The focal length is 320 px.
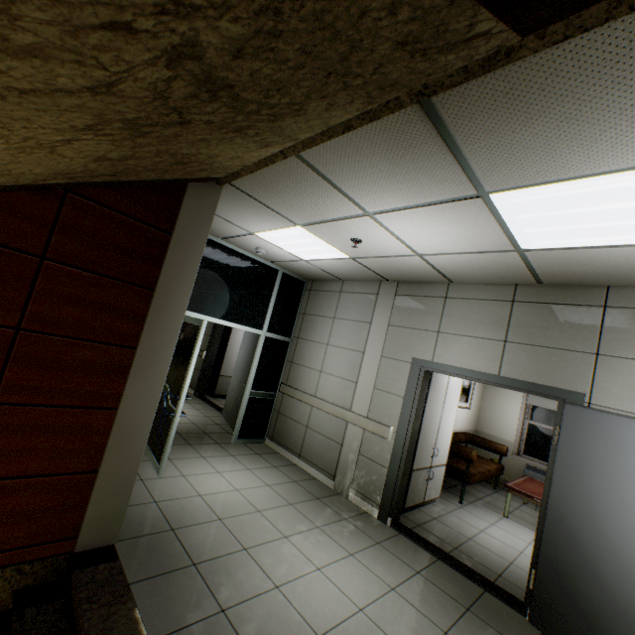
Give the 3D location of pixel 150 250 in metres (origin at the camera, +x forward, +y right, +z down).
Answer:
(2.62, -1.38, -0.55)

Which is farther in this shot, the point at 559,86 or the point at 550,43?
the point at 559,86

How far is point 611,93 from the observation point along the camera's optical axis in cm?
133

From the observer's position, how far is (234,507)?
362 cm

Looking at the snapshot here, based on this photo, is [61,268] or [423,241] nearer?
[61,268]

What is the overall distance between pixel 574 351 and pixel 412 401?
1.88 metres

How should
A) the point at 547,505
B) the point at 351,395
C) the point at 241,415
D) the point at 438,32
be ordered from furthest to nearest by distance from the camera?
1. the point at 241,415
2. the point at 351,395
3. the point at 547,505
4. the point at 438,32

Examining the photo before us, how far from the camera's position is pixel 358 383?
4.95 meters

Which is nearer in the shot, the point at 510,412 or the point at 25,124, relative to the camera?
the point at 25,124

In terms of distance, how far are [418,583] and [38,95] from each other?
4.32 meters

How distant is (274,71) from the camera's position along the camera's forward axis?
1.06m

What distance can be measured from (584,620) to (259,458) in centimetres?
411

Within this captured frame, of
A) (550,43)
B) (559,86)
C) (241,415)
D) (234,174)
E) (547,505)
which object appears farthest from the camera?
(241,415)

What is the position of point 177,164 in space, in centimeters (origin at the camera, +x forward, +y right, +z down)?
(205, -91, -99)

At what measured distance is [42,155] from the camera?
1471 mm

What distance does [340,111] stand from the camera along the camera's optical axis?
1.58 m

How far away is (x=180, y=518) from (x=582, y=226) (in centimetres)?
433

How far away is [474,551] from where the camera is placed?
401cm

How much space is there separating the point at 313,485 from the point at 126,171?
4526 millimetres

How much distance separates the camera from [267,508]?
12.4ft

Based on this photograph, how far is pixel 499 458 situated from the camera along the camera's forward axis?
6957 mm

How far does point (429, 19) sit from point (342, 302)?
4759 mm

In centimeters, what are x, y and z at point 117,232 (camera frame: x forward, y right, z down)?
(245, -154, -65)
